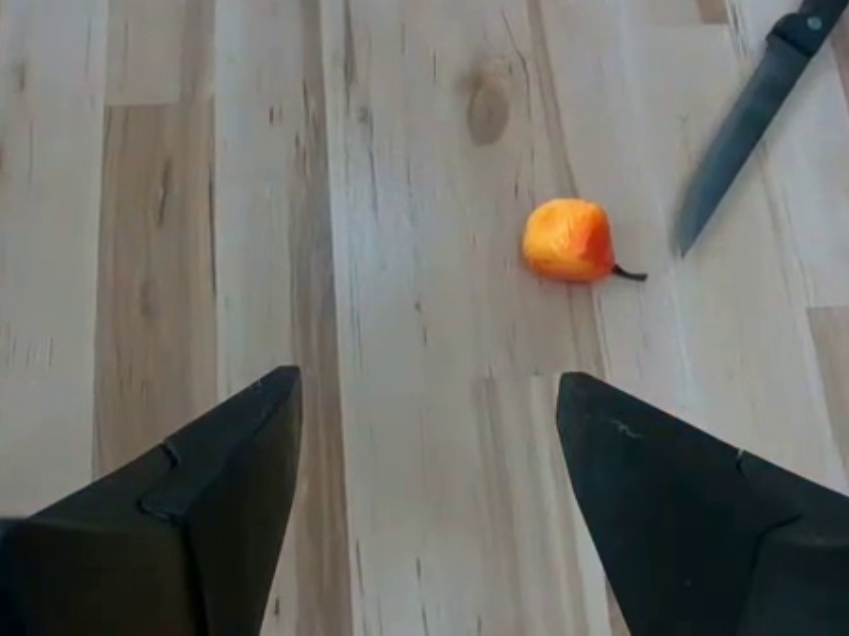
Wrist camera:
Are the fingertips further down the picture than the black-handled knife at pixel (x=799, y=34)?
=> yes
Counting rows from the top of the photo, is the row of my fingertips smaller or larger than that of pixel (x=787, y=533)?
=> smaller
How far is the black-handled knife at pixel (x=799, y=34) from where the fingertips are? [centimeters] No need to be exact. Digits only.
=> 26
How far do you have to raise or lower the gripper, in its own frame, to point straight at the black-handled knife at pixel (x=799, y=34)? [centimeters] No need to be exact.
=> up: 7
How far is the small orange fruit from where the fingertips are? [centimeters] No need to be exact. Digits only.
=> 13
